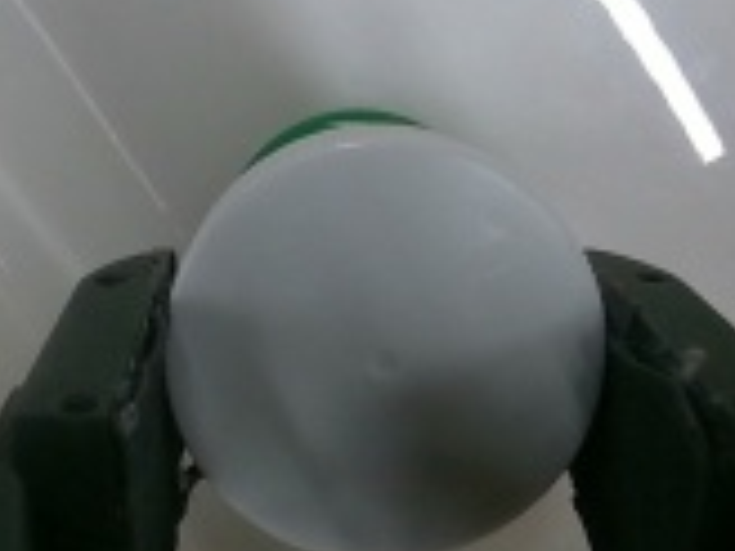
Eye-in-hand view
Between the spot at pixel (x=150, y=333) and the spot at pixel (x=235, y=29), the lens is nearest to the spot at pixel (x=150, y=333).
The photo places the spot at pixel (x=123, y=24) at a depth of 14.5 centimeters.
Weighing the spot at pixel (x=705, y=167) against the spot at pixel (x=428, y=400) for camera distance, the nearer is the spot at pixel (x=428, y=400).
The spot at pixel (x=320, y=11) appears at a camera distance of 14.4 centimeters.
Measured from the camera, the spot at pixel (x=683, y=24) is 14.4 centimeters away.
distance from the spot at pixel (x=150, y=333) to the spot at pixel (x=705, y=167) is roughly 9.7 centimeters
